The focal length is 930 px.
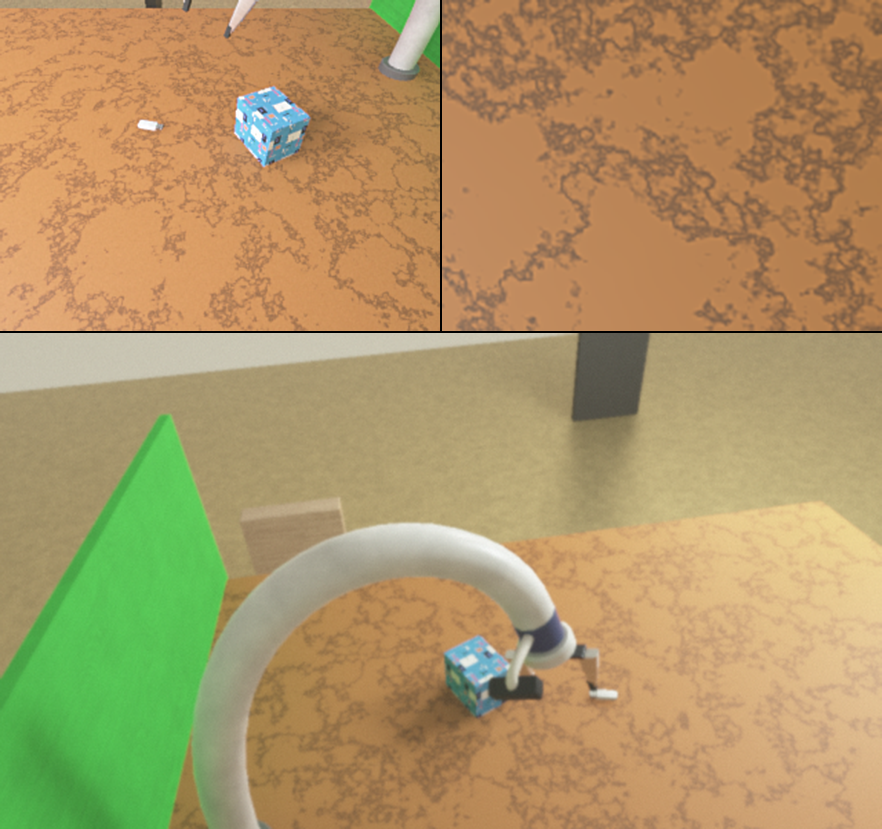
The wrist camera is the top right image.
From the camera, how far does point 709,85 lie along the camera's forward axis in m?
0.263

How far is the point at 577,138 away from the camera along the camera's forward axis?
280 millimetres

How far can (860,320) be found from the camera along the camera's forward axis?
28.6 cm

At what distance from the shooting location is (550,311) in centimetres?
31.3
